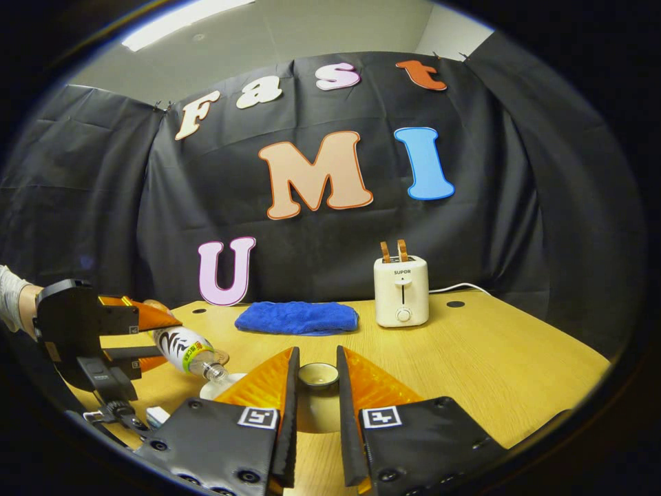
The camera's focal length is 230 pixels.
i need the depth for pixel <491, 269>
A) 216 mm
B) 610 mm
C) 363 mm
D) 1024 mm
B
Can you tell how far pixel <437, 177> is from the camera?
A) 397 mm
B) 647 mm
B
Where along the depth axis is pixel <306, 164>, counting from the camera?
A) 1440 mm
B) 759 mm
B
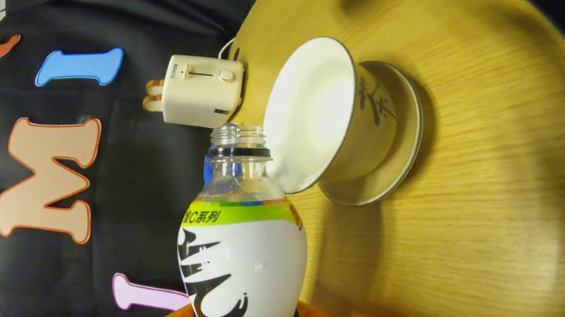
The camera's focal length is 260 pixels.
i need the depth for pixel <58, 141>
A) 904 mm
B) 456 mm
B
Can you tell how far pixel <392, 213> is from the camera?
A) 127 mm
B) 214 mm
A
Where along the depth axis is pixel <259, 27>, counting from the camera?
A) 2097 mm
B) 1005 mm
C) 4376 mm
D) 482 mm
D
